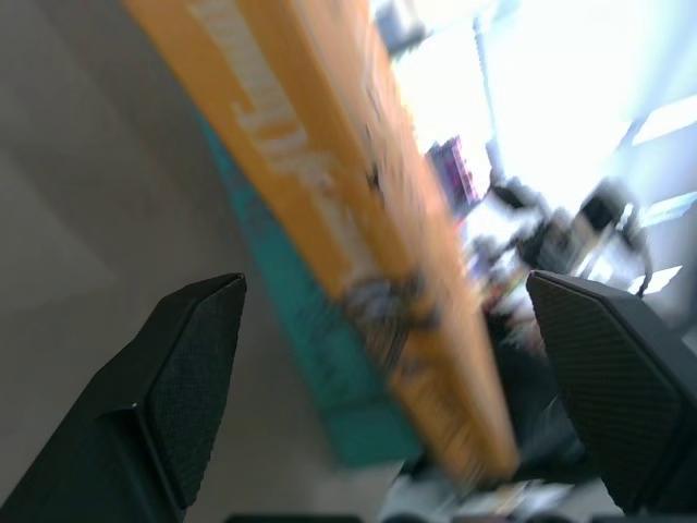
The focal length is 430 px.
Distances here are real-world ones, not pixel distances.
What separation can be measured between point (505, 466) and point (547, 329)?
0.310 ft

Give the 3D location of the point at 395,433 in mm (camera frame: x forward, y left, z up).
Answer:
(165, -18, -66)

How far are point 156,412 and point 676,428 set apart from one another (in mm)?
72

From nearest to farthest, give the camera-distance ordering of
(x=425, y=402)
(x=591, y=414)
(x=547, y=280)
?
(x=591, y=414) → (x=547, y=280) → (x=425, y=402)

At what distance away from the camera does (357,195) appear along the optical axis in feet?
0.295

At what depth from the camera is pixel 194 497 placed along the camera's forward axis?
0.070m

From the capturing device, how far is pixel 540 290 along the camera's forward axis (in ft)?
0.333

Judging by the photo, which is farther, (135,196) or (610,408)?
(135,196)

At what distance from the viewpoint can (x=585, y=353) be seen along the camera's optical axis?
0.080 m

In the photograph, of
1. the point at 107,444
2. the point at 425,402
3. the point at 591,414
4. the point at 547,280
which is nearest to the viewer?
the point at 107,444

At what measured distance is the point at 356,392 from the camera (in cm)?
16.7

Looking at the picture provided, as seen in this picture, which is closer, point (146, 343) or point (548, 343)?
point (146, 343)

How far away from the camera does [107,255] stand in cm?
9.9

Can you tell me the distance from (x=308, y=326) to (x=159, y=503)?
101 millimetres

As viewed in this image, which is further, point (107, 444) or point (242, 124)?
point (242, 124)

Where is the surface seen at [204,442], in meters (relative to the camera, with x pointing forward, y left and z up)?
(0.076, 0.026, -0.032)

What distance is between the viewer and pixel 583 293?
8.3 centimetres

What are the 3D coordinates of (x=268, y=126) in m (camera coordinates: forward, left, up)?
(0.081, 0.015, 0.026)

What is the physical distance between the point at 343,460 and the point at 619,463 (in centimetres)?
13.5

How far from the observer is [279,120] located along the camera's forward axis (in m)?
0.081

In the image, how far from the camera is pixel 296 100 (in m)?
0.079
